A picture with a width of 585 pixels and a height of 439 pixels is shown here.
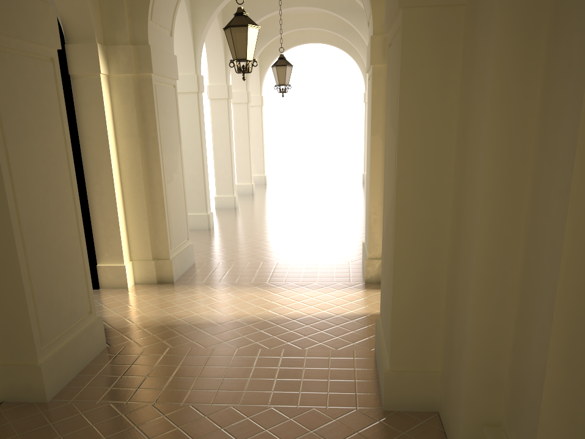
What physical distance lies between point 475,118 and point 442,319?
188cm

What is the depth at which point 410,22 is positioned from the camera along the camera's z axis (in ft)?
14.9

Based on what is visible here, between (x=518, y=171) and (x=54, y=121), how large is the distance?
481cm

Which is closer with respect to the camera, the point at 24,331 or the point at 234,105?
the point at 24,331

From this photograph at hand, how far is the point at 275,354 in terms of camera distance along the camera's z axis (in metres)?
6.49

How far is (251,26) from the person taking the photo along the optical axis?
7.37 m

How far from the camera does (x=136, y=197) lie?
9.56 metres

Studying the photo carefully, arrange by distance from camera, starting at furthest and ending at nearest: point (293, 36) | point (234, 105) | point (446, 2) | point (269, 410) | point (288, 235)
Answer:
point (293, 36) → point (234, 105) → point (288, 235) → point (269, 410) → point (446, 2)

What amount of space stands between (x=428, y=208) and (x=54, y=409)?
13.8 ft

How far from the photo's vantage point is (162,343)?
6.95m

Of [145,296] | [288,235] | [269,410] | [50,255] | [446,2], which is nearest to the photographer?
[446,2]

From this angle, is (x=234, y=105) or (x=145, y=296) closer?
(x=145, y=296)

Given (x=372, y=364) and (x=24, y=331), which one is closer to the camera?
(x=24, y=331)

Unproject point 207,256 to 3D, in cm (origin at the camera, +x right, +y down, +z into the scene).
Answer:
(-187, 82, 1182)

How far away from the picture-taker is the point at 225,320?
7.78 metres

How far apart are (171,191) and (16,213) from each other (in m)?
4.83

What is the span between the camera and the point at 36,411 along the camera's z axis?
17.1 ft

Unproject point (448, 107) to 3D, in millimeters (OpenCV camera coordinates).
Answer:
(1295, -913, 4632)

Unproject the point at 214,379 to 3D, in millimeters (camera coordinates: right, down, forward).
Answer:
(-877, 1798, 5843)

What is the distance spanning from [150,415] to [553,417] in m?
3.66

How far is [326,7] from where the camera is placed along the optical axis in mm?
17531

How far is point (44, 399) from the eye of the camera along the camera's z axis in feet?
17.7

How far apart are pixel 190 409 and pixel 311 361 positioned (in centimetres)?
167
